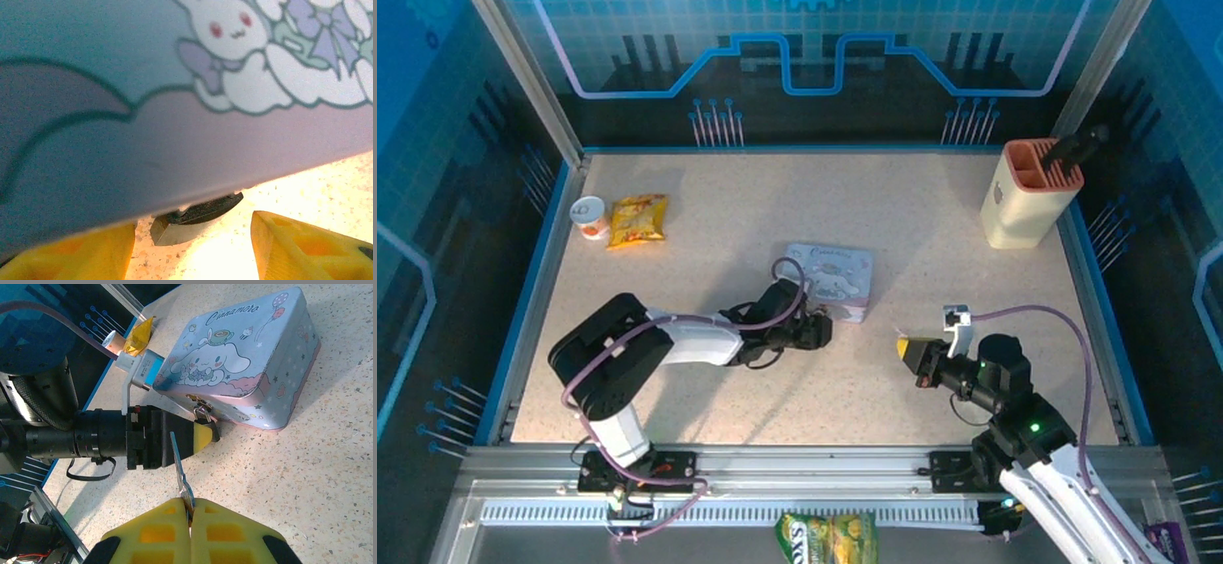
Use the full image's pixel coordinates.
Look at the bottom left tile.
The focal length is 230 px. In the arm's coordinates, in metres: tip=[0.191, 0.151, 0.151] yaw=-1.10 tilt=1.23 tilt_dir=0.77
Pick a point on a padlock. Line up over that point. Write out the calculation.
Padlock: at (206, 421)
Going straight down, the gripper lands at: (306, 555)
Offset right in the image: about -0.060 m
Offset up in the image: about 0.146 m
Image right, in the arm's axes = (cos(yaw), sin(yaw)) = (cos(-1.10), sin(-1.10)) = (0.454, -0.891)
Image up, in the arm's axes = (-sin(yaw), cos(yaw)) = (0.891, 0.454)
Move = offset right * image right + offset up * image up = -0.060 * (0.454, -0.891) + 0.146 * (0.891, 0.454) = (0.103, 0.120) m
Goal = tip + move = (0.191, 0.151) + (0.103, 0.120) = (0.294, 0.271) m
Distance to move = sqrt(0.103^2 + 0.120^2) = 0.158 m
Lined up already (within 0.02 m)? 0.158 >= 0.02, so no
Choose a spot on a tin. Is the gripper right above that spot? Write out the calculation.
Tin: at (251, 354)
Going straight down, the gripper lands at: (306, 555)
Offset right in the image: about 0.024 m, after correcting for the viewing angle (in raw pixels, the point is left of the landing spot)
Offset up in the image: about 0.158 m
Image right, in the arm's axes = (cos(yaw), sin(yaw)) = (cos(-1.10), sin(-1.10)) = (0.454, -0.891)
Image up, in the arm's axes = (-sin(yaw), cos(yaw)) = (0.891, 0.454)
Move = offset right * image right + offset up * image up = 0.024 * (0.454, -0.891) + 0.158 * (0.891, 0.454) = (0.152, 0.050) m
Goal = tip + move = (0.191, 0.151) + (0.152, 0.050) = (0.343, 0.201) m
Distance to move = sqrt(0.152^2 + 0.050^2) = 0.160 m
Lined up (within 0.02 m)? 0.160 >= 0.02, so no
